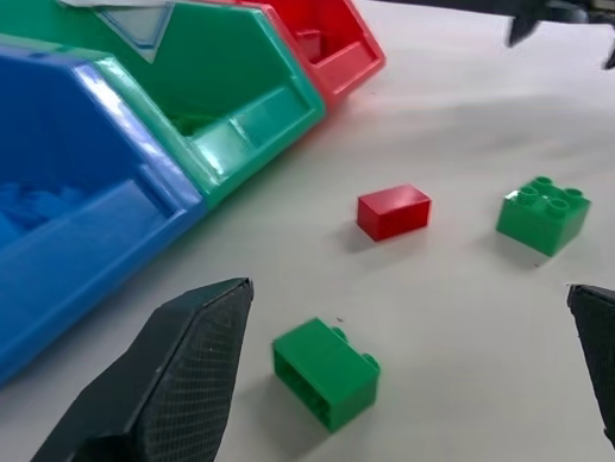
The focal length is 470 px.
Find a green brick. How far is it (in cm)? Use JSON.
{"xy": [333, 379], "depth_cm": 14.1}
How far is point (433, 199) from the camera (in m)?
0.258
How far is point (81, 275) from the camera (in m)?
0.138
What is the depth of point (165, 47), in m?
0.281
